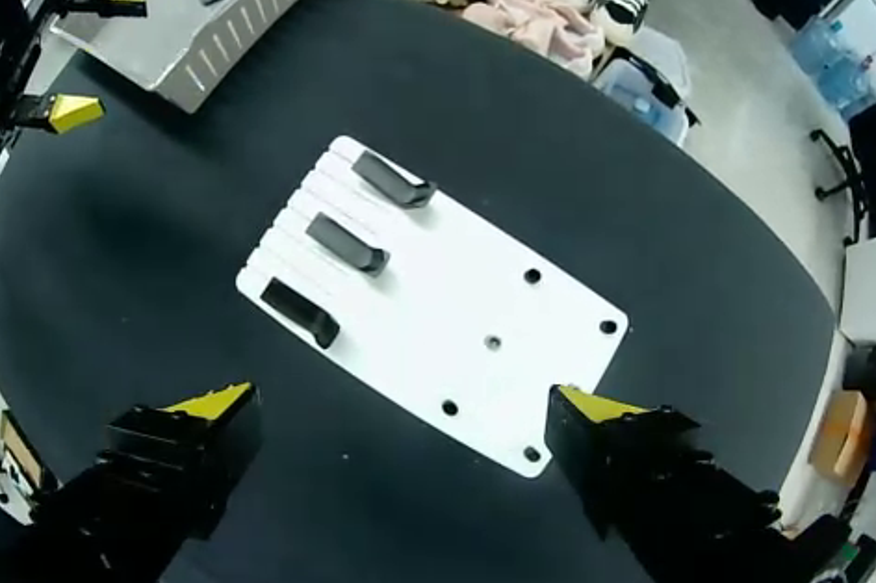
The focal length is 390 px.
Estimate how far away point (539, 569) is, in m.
0.26
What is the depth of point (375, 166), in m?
0.30
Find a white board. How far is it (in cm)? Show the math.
Pixel: (453, 329)
Opposite edges: (378, 391), (485, 221)
Span in the image = √((485 − 378)² + (391 − 221)²) = 201 px
Actual span ≈ 15.9 cm
Depth = focal length × actual span / span in the image = 390 × 15.9 / 201 = 30.9 cm
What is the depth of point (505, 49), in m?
0.36
